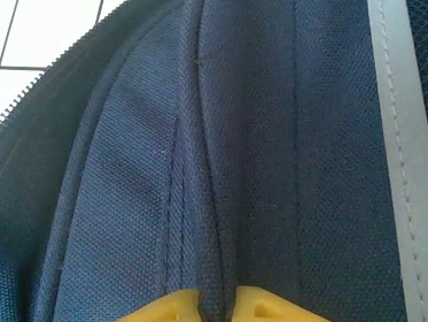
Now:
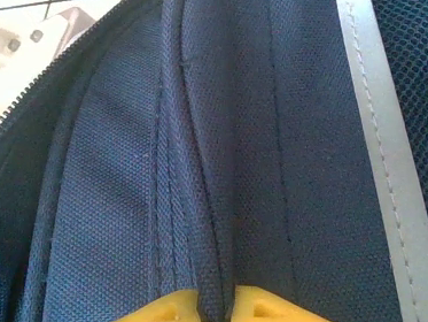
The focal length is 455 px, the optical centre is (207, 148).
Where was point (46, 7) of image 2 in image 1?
out of view
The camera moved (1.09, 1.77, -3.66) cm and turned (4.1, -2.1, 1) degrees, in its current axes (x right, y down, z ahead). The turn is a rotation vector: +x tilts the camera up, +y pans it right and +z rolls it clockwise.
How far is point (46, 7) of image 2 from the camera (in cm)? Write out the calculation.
In image 1: out of view, so can't triangulate
Depth ≈ 47.1 cm
